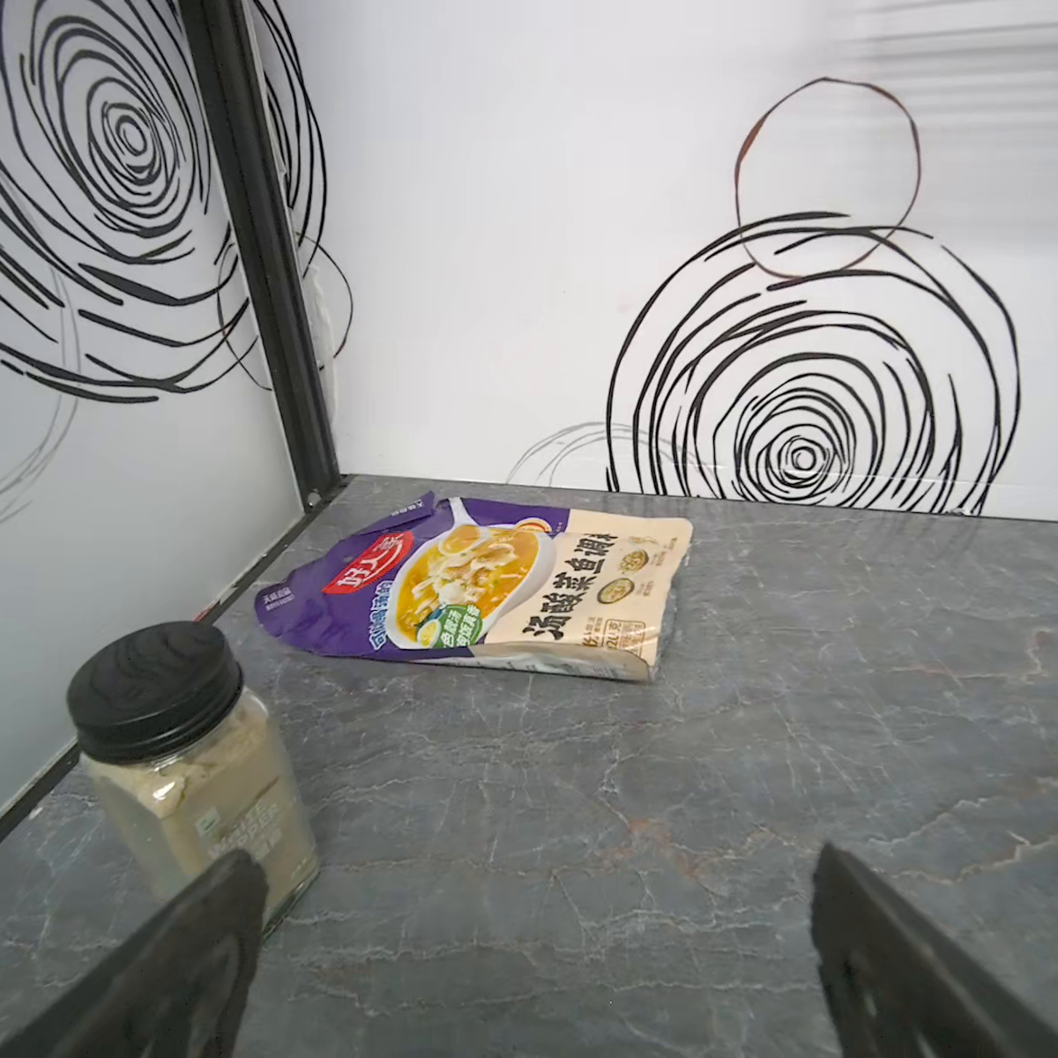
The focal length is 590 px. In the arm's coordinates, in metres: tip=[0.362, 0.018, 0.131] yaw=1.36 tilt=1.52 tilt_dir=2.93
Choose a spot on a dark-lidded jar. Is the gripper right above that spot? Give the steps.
Dark-lidded jar: at (184, 762)
Going straight down, the gripper lands: below the image
Gap right in the image ≈ -0.103 m
Gap up in the image ≈ 0.059 m
Image right, in the arm's axes = (cos(yaw), sin(yaw)) = (cos(1.36), sin(1.36)) = (0.209, 0.978)
Image up, in the arm's axes = (-sin(yaw), cos(yaw)) = (-0.978, 0.209)
Move = gap right * image right + gap up * image up = -0.103 * (0.209, 0.978) + 0.059 * (-0.978, 0.209) = (-0.079, -0.088) m
Goal = tip + move = (0.362, 0.018) + (-0.079, -0.088) = (0.283, -0.070) m
Length of the move = sqrt((-0.079)^2 + (-0.088)^2) = 0.118 m
Lined up (within 0.02 m)? 0.118 >= 0.02, so no
